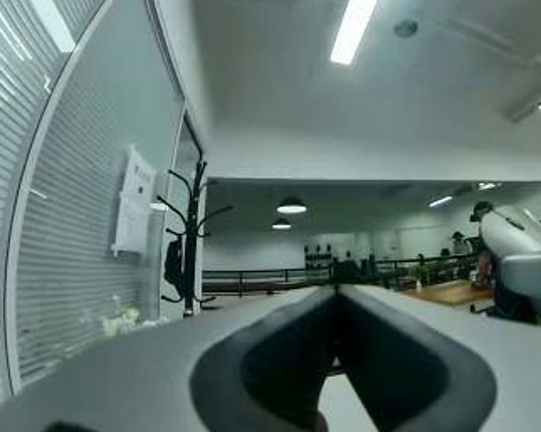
Q1. Can you tell how far the point at (484, 27) is from the camera (m)?
A1. It's 1.70 m away.

Q2. Can you tell how far the point at (331, 69) is from the camera (m)?
A2. It's 2.77 m away.

Q3. Can you tell how far the point at (447, 177) is from the camera (m)?
A3. It's 2.79 m away.

Q4. Can you tell how far the point at (385, 170) is from the camera (m)?
A4. It's 2.80 m away.

Q5. Can you tell how far the point at (172, 56) is from the camera (m)?
A5. It's 1.31 m away.

Q6. Can you tell how far the point at (343, 128) is from the camera (m)?
A6. It's 2.88 m away.

Q7. Can you estimate how far the point at (331, 69) is from the point at (225, 39) (m)?
A7. Roughly 1.35 m.

